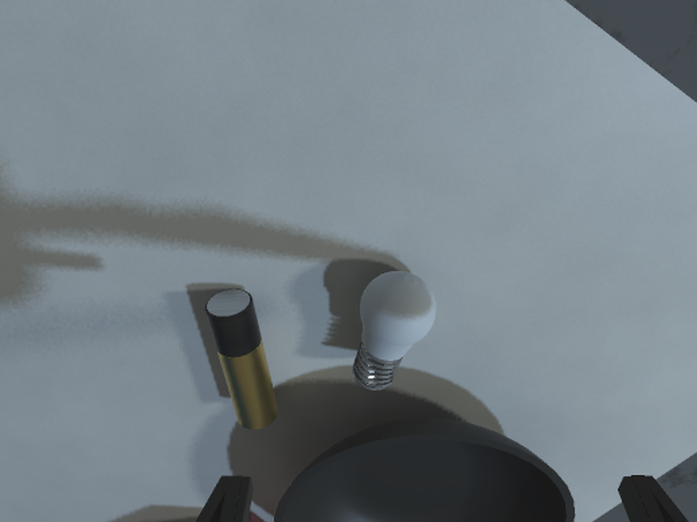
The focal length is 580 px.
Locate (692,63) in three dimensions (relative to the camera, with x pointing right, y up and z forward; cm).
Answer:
(8.4, 4.8, 14.0)

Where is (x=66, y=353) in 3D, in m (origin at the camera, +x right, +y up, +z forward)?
(-0.095, -0.031, 0.198)

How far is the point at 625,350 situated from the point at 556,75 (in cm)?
10.1

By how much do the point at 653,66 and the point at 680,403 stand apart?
12.9cm

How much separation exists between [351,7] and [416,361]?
11.5 cm

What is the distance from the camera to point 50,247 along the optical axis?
0.173 metres

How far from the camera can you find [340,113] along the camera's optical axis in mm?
148

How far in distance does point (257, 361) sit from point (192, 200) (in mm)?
54

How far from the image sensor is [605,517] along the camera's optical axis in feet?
0.825

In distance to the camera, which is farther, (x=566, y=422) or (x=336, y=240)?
(x=566, y=422)

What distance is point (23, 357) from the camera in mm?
199

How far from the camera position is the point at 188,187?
161 mm

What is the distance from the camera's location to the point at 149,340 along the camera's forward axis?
194 mm

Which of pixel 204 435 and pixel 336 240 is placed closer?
pixel 336 240

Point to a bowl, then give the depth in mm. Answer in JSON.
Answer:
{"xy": [423, 510], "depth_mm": 241}

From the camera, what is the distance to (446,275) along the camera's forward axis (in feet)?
0.580

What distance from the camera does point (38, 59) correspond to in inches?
5.60

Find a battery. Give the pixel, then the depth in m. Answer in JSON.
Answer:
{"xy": [242, 357], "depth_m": 0.178}

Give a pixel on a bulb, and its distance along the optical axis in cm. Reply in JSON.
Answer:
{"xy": [391, 325], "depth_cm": 16.0}
